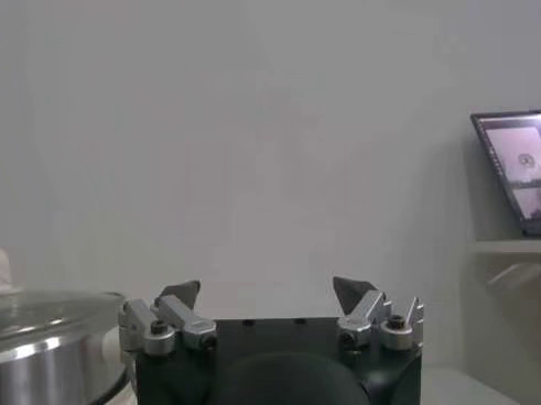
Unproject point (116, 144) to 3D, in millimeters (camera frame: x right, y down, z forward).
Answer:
(-281, -105, 656)

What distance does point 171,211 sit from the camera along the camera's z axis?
66.0 centimetres

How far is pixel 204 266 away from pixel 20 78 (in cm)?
47.6

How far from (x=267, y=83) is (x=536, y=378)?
765mm

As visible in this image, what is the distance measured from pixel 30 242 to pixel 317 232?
20.19 inches

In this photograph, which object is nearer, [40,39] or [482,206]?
[40,39]

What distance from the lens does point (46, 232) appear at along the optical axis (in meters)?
0.63

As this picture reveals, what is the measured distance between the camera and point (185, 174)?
669 mm

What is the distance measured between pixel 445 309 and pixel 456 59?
501mm

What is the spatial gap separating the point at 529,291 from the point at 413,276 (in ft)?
0.68

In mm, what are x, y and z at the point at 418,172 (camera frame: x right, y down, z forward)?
(288, -59, 723)

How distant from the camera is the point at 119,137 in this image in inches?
25.91

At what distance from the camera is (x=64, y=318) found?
27.5cm

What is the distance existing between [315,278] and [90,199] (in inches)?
17.03

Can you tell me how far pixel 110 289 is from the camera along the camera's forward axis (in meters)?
0.63

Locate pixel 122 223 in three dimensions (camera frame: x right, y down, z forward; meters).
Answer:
(-0.265, 0.039, 0.646)

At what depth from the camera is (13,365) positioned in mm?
235

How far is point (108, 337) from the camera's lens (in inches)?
11.90

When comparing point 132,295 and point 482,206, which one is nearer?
point 132,295

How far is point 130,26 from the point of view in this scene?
0.68 metres
